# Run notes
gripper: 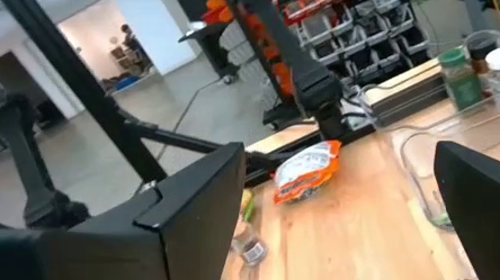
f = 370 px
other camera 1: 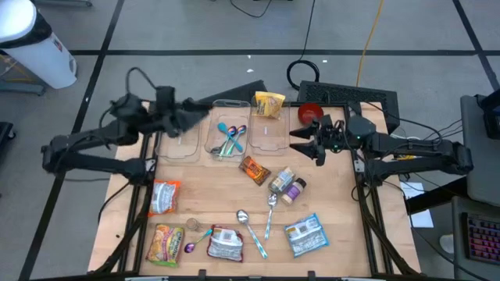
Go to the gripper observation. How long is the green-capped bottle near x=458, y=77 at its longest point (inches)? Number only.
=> 3.9
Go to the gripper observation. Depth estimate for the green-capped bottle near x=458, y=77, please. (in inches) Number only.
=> 22.9
